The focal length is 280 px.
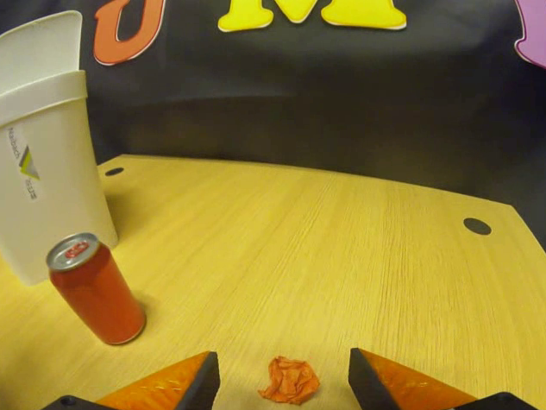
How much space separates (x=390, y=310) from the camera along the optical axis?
0.845ft

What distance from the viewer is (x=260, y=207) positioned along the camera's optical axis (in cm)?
46.4

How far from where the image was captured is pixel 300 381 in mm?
172

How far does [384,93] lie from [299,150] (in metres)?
0.230

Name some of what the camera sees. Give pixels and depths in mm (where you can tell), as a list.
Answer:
- bin (30, 180)
- can (97, 290): 180 mm
- wooden desktop (334, 254): 349 mm
- small crumpled orange paper (290, 381): 173 mm

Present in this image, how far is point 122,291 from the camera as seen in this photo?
0.209 meters

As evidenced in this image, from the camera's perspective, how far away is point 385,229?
1.320 ft

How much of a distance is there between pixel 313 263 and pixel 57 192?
34.4 cm

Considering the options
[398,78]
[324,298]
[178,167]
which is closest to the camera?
[324,298]

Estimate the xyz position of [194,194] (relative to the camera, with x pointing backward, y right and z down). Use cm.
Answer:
(-51.4, -15.0, -2.5)

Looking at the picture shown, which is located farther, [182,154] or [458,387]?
[182,154]

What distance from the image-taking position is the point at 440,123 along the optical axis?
439 millimetres

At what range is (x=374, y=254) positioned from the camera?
0.348 metres

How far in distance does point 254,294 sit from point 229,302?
29mm

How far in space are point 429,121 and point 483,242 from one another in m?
0.269

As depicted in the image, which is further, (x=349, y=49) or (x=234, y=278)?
(x=349, y=49)

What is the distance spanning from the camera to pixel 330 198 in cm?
49.4

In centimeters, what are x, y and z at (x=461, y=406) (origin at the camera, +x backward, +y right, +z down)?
(-5.5, 6.8, 7.9)
